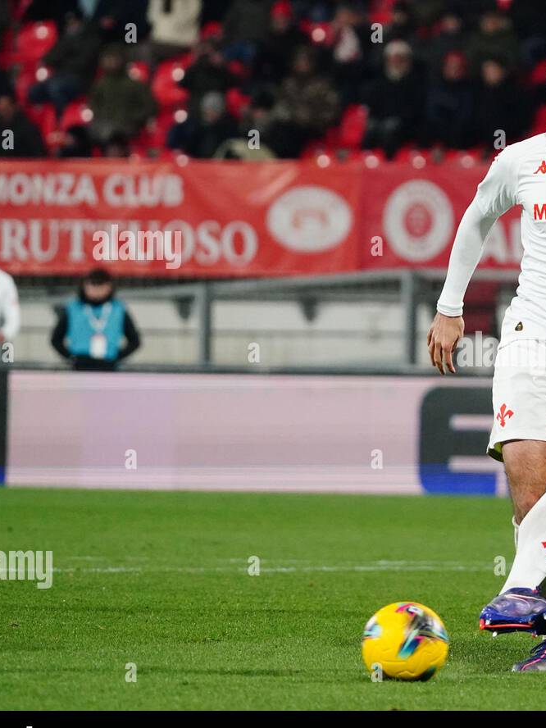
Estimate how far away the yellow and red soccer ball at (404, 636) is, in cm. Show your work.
Endpoints: (360, 641), (449, 641)
Real size ~ 30.0 cm
Size in the image = 449 - 360 = 89 px
Focal length ~ 1690 px
Depth = focal length * real size / size in the image = 1690 * 30.0 / 89 = 569.7 cm
